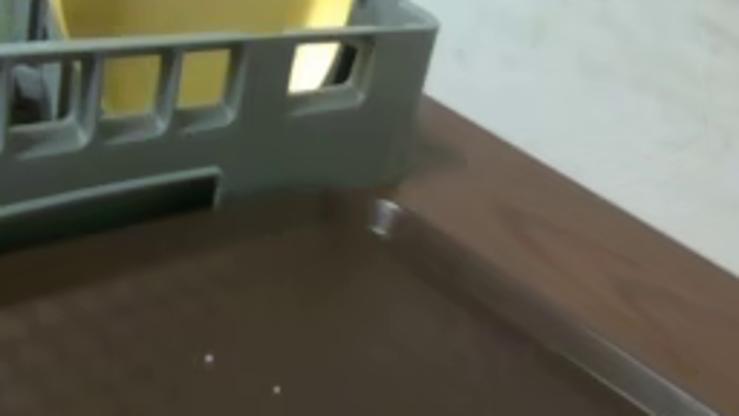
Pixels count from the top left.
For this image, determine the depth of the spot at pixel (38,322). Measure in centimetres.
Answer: I'd estimate 38.5 cm.
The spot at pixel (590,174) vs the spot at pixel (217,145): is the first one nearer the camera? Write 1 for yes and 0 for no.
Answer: 0
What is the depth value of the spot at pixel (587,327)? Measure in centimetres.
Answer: The spot at pixel (587,327) sits about 46.6 cm away.
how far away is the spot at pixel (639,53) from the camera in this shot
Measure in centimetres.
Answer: That's 62.6 cm.
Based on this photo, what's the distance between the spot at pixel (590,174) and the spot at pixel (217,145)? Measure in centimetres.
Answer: approx 30.6 cm
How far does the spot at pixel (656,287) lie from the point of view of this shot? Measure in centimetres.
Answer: 55.9 cm from the camera.
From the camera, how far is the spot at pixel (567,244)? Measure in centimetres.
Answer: The depth is 57.6 cm.
